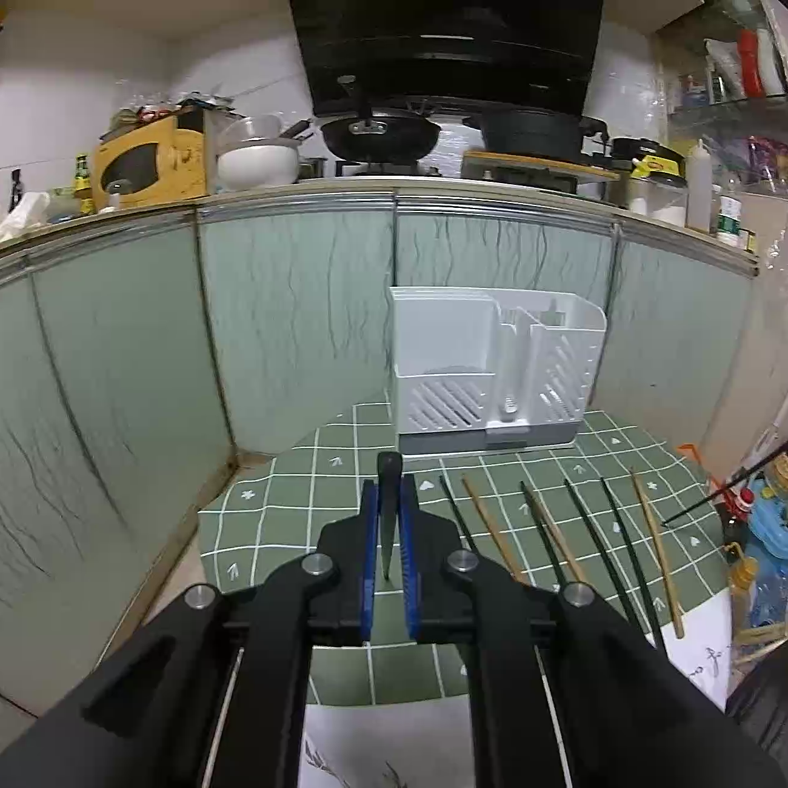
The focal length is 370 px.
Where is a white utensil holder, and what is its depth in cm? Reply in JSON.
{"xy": [491, 368], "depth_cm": 39.4}
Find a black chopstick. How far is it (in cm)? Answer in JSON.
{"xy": [635, 565], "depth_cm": 28.0}
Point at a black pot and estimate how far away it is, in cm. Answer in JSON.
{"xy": [386, 137], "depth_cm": 73.9}
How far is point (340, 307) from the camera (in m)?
0.770
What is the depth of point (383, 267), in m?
0.713
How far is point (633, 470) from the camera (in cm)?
40.6
